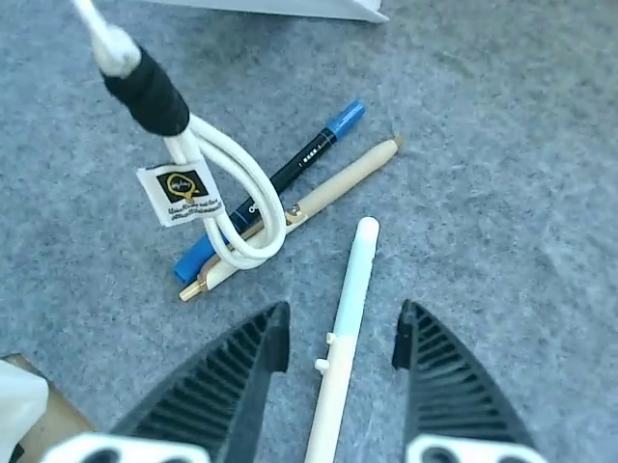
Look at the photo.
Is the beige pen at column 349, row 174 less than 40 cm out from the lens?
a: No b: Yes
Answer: b: Yes
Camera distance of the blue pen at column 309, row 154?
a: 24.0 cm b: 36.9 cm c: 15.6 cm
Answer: a: 24.0 cm
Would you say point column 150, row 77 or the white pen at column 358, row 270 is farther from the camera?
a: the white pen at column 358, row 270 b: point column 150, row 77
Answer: a: the white pen at column 358, row 270
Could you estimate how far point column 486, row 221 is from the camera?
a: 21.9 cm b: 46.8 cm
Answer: a: 21.9 cm
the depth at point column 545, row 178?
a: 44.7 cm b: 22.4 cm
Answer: b: 22.4 cm
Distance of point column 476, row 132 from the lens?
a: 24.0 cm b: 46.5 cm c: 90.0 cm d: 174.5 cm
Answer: a: 24.0 cm
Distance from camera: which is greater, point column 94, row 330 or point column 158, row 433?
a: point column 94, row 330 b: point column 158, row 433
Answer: a: point column 94, row 330
